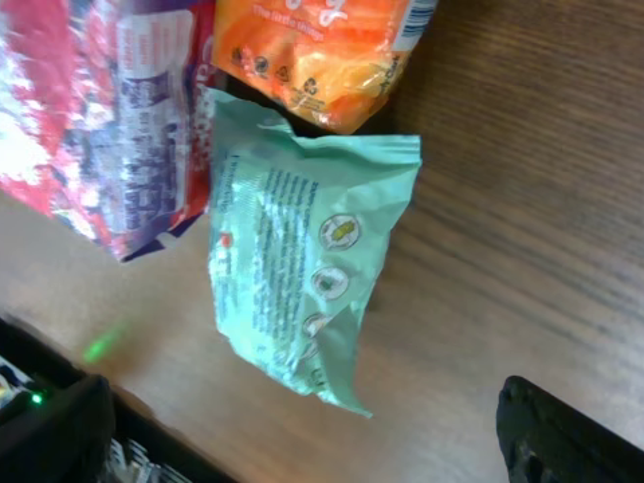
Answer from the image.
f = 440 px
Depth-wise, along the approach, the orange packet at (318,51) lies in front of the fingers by 5.5 centimeters.
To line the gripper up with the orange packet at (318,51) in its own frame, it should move 0.5 centimeters to the right and 6.9 centimeters up.
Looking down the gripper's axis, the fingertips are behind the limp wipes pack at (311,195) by 4.9 centimeters.
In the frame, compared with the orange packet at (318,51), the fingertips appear lower.
